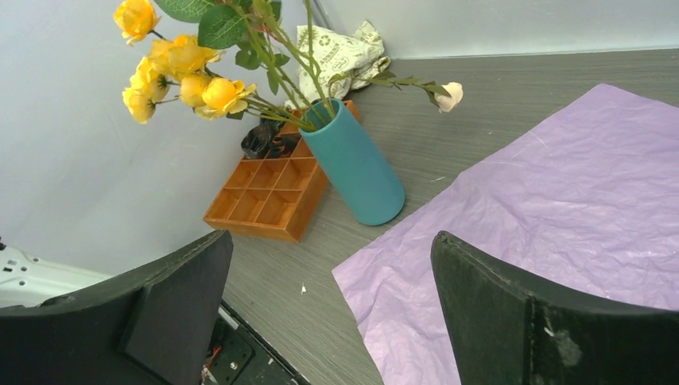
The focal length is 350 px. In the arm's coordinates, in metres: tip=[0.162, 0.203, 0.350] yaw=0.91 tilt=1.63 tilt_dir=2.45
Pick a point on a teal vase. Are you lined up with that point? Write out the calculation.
Teal vase: at (352, 162)
Spot straight below the gripper: below the image
Offset right in the image ≈ -0.068 m
Offset up in the image ≈ 0.283 m
Image right, in the arm's axes = (cos(yaw), sin(yaw)) = (cos(0.91), sin(0.91)) = (0.614, 0.790)
Image up, in the arm's axes = (-sin(yaw), cos(yaw)) = (-0.790, 0.614)
Move = offset right × image right + offset up × image up = -0.068 × (0.614, 0.790) + 0.283 × (-0.790, 0.614) = (-0.265, 0.120) m
Goal = tip + move = (0.162, 0.203) + (-0.265, 0.120) = (-0.103, 0.323) m
Distance to move = √((-0.265)² + 0.120²) = 0.291 m
Lined up (within 0.02 m)? 0.291 ≥ 0.02, so no
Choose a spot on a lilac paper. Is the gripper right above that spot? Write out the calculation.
Lilac paper: at (564, 204)
Spot straight below the gripper: below the image
Offset right in the image ≈ 0.172 m
Offset up in the image ≈ 0.216 m
Image right, in the arm's axes = (cos(yaw), sin(yaw)) = (cos(0.91), sin(0.91)) = (0.614, 0.790)
Image up, in the arm's axes = (-sin(yaw), cos(yaw)) = (-0.790, 0.614)
Move = offset right × image right + offset up × image up = 0.172 × (0.614, 0.790) + 0.216 × (-0.790, 0.614) = (-0.065, 0.269) m
Goal = tip + move = (0.162, 0.203) + (-0.065, 0.269) = (0.097, 0.472) m
Distance to move = √((-0.065)² + 0.269²) = 0.277 m
Lined up (within 0.02 m)? 0.277 ≥ 0.02, so no
